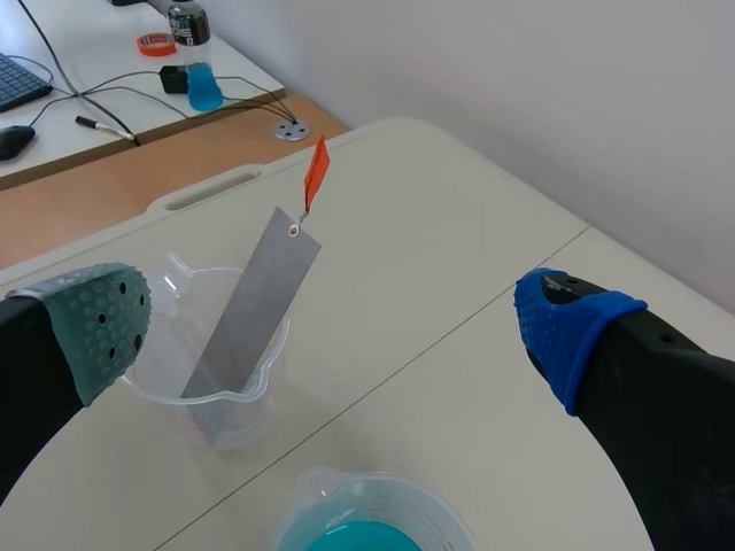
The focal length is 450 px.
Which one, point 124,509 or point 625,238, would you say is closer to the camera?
point 124,509

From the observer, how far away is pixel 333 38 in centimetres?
83.8

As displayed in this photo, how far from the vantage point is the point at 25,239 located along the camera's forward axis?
683 millimetres

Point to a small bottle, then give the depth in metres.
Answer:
[193,39], 0.829 metres

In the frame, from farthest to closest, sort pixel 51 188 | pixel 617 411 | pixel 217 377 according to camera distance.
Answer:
pixel 51 188, pixel 217 377, pixel 617 411

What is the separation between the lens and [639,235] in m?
0.56

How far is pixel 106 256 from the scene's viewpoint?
38.3 centimetres

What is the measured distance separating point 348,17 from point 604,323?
838 mm

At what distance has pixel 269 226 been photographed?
0.26 metres

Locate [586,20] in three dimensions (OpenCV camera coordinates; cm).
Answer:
(23.4, -28.0, 49.0)

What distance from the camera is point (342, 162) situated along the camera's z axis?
0.49m

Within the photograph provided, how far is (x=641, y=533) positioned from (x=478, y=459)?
104 millimetres

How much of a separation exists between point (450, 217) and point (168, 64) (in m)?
0.93

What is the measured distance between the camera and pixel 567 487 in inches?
11.24

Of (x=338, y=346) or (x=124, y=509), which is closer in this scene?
(x=124, y=509)

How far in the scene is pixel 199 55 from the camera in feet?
2.87

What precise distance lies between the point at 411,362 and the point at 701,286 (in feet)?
1.34

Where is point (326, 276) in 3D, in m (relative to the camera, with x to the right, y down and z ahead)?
(-0.041, 0.003, 0.388)
